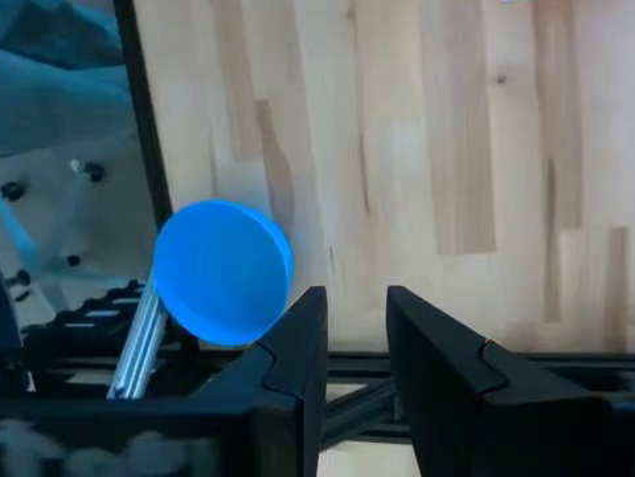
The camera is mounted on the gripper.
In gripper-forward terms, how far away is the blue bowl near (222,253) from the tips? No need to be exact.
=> about 24 centimetres
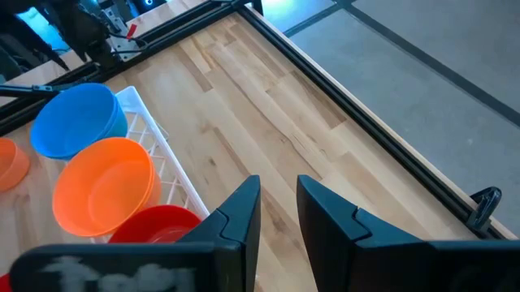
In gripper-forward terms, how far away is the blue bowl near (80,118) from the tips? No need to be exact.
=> about 29 centimetres
